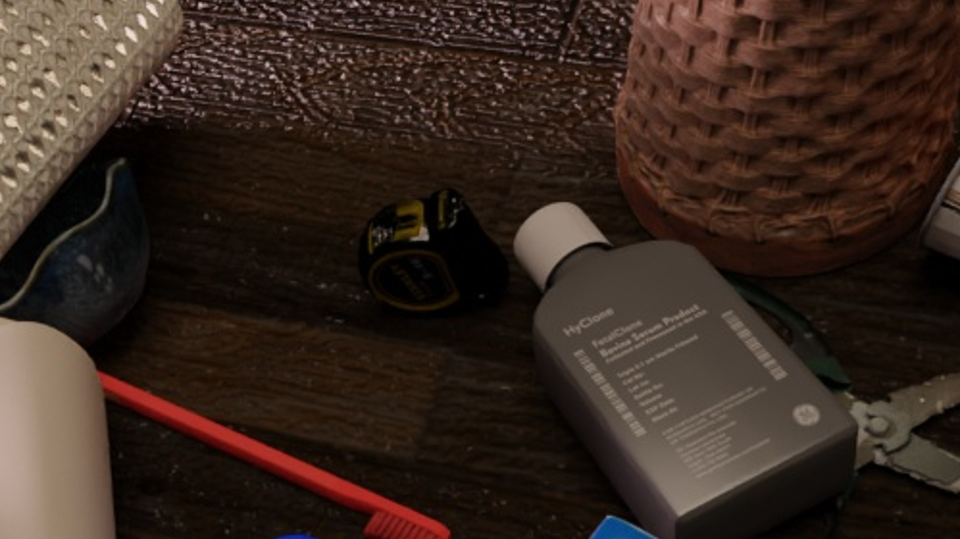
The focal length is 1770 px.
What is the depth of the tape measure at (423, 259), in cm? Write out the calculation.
Opposite edges: (357, 261), (507, 262)
Actual size ~ 6.8 cm
Size in the image = sqrt((507 - 357)**2 + (262 - 261)**2) = 150 px
Depth = focal length * actual size / size in the image = 1770 * 6.8 / 150 = 80.2 cm
